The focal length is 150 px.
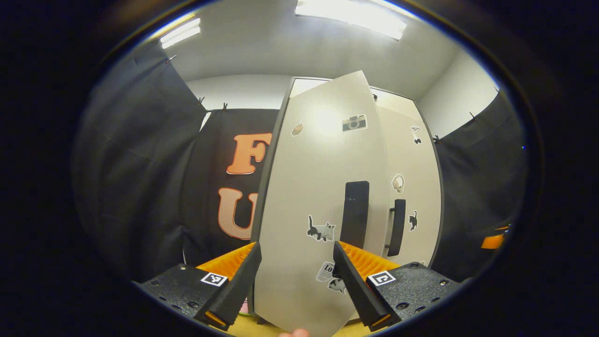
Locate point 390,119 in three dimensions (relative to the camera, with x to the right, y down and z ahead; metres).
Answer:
(0.312, -0.196, 0.406)

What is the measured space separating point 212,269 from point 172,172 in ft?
2.955

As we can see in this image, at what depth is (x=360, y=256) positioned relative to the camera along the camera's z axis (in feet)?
0.338

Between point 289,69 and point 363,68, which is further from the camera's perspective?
point 289,69

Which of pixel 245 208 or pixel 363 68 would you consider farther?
pixel 363 68

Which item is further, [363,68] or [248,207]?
[363,68]

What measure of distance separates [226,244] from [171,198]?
1.563ft

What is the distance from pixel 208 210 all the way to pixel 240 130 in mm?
664

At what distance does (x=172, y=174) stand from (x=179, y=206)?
230 mm

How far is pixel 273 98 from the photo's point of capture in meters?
1.376

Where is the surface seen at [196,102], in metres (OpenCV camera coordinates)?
(-0.750, -0.570, 0.804)

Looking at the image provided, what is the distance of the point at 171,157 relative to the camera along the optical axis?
63.5 centimetres

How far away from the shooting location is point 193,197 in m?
0.786

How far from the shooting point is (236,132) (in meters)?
0.971

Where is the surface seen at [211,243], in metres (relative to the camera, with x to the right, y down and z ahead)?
(-0.591, 0.562, 0.780)

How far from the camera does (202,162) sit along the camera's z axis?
0.875 metres

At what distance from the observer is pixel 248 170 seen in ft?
2.925

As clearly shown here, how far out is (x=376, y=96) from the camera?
1.472 feet

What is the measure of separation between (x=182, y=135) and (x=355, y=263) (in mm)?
1070

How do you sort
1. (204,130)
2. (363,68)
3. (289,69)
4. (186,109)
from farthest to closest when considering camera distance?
(289,69) > (363,68) > (204,130) > (186,109)

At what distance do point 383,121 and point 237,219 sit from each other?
3.034 ft

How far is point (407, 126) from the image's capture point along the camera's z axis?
1.273 ft

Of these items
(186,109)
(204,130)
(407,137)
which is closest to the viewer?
(407,137)
